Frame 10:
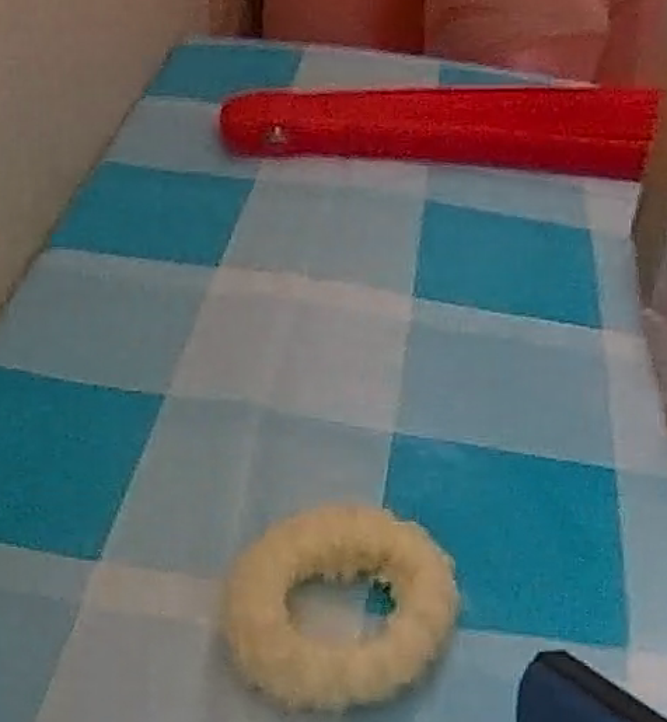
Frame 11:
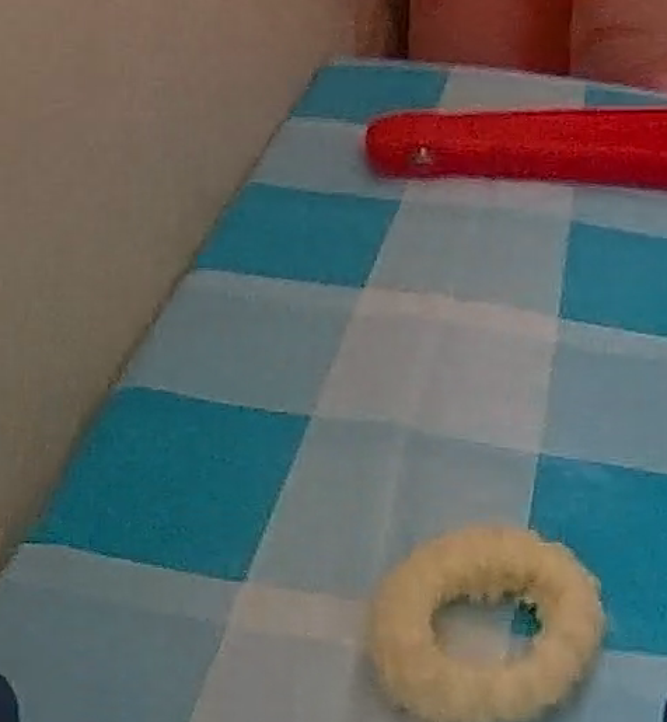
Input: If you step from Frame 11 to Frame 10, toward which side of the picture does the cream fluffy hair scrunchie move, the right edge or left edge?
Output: Left edge
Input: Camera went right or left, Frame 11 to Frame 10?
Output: Right
